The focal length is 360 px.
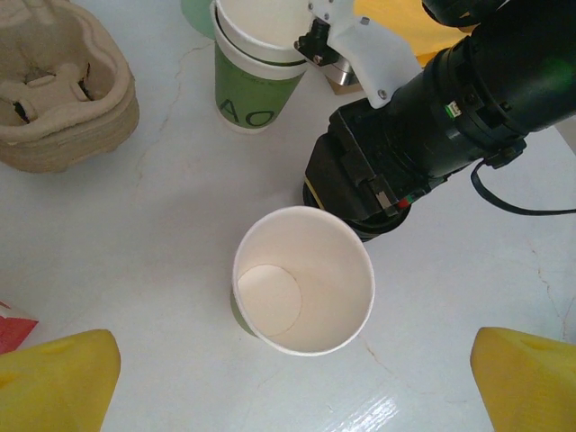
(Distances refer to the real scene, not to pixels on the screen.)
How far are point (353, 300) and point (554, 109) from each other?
14.6 centimetres

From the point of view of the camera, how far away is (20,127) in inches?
8.29

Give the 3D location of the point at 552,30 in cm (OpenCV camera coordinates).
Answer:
(9.8, -6.9, 13.0)

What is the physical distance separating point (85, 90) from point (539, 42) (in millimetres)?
294

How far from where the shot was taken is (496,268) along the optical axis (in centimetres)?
38.8

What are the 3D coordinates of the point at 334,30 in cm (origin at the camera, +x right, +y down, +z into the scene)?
(2.7, -10.8, 20.6)

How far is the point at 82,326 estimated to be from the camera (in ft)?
0.85

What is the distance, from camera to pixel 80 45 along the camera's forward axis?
0.26m

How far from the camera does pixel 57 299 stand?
0.26m

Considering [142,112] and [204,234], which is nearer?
[204,234]

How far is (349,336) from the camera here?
203mm

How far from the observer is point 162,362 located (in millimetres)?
267

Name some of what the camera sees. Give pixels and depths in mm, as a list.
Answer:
- takeout coffee cup (303,292): 308 mm

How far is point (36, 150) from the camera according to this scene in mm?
225

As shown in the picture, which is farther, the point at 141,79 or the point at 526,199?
the point at 526,199

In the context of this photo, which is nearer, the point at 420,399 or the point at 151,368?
the point at 151,368

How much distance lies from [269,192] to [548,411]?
0.29 m

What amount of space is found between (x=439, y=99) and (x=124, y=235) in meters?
0.25
